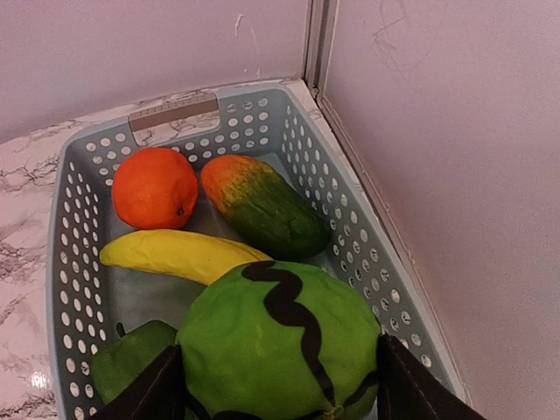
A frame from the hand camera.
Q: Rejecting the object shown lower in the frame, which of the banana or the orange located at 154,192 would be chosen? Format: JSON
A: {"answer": "the orange"}
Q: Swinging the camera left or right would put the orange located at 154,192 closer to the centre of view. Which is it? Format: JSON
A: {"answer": "left"}
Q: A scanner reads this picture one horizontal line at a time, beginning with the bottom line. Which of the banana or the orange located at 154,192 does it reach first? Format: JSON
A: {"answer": "the banana"}
